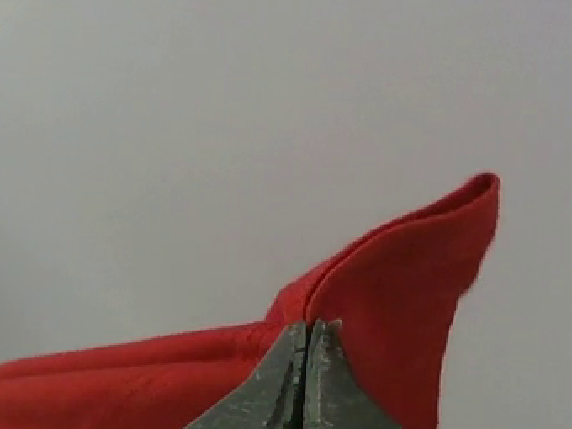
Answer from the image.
Input: If you measured from the camera, would the surface at (147,36) or the surface at (481,133) be closer? Return JSON.
Output: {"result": "surface at (481,133)"}
Input: Check whether the distance from the camera to the surface at (142,108) exceeds 40 centimeters. Return JSON.
Output: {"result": true}
Input: Can you measure the surface at (481,133) to the surface at (31,332)? Use centimeters. Return JSON.
Output: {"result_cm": 69.7}
Input: Which is at a greater distance from the camera, the surface at (31,332) or the surface at (37,147)? Return JSON.
Output: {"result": "surface at (31,332)"}
Input: What's the spatial distance between the surface at (86,148) and the surface at (142,108)? Use centimeters. Return JSON.
Output: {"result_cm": 9.7}
Input: Tell me how far into the scene the surface at (197,224) sits, measured from the camera. Use centimeters. Return JSON.
Output: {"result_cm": 67.0}
